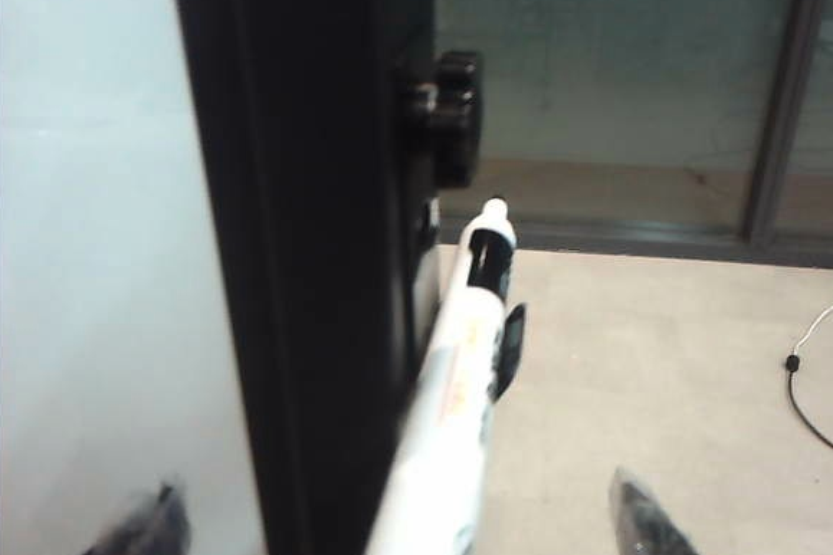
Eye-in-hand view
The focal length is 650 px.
In the wrist camera image, what side-to-side and up-down translation aligns the tool tip with the black knob at pixel <448, 114>?
Answer:
Move the gripper 0.6cm right and 4.9cm up.
Which horizontal and vertical shift centers the end effector on the whiteboard at pixel <94, 186>?
Answer:
5.6cm left and 3.0cm up should do it.
how far ahead of the gripper tips is the black knob at pixel <448, 114> along its axis
Answer:
Looks like 2.7cm.
Looking at this frame, how far are the fingertips from the pen at pixel <451, 433>?
Answer:
About 1.2cm.
how far forward along the tool axis is the whiteboard at pixel <94, 186> relative to the finger tips
Answer:
The whiteboard at pixel <94, 186>: 4.0cm.
